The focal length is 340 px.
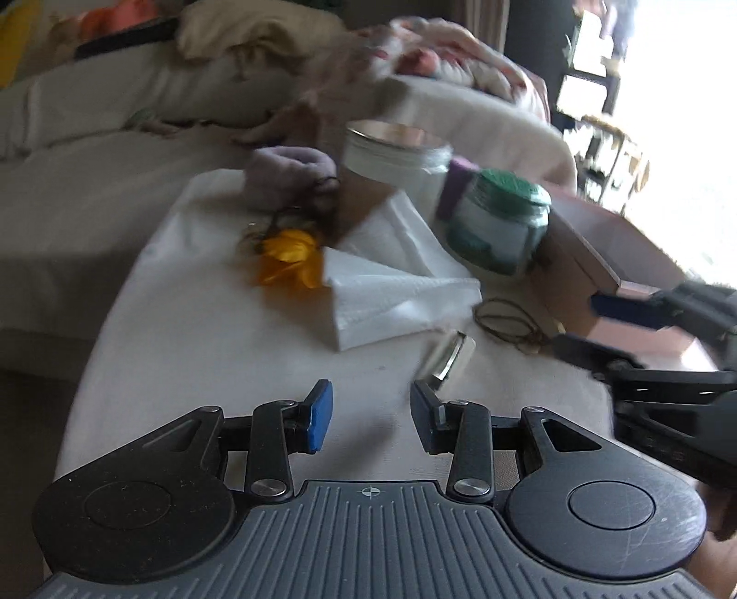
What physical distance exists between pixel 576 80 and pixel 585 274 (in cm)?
315.0

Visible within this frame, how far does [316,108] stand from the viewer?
1.660ft

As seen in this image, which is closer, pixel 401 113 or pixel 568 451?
pixel 568 451

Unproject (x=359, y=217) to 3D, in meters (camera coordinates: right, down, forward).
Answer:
(-0.008, -0.060, 0.234)

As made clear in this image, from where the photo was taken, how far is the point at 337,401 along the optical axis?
168 millimetres

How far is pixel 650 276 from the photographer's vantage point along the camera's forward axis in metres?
0.32

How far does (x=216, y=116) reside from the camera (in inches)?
30.67

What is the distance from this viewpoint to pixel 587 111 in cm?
170.6

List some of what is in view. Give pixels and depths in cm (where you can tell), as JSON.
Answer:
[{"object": "small cosmetic tube", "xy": [449, 355], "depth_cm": 20.3}, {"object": "yellow fabric flower", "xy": [290, 258], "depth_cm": 21.7}, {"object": "white-clothed table", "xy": [184, 332], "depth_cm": 18.0}, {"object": "brown hair tie", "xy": [507, 323]}, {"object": "purple fluffy scrunchie", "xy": [288, 175], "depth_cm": 28.5}]

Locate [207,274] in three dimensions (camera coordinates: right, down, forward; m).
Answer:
(-0.114, -0.021, 0.221)

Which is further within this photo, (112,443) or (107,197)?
(107,197)

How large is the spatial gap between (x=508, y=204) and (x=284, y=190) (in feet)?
0.62

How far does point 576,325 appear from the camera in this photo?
222mm

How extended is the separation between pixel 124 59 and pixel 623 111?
2.93m

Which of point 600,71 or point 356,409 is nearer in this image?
point 356,409

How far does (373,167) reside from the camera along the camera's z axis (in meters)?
0.21

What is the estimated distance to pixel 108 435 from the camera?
0.396ft

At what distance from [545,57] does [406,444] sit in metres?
1.12
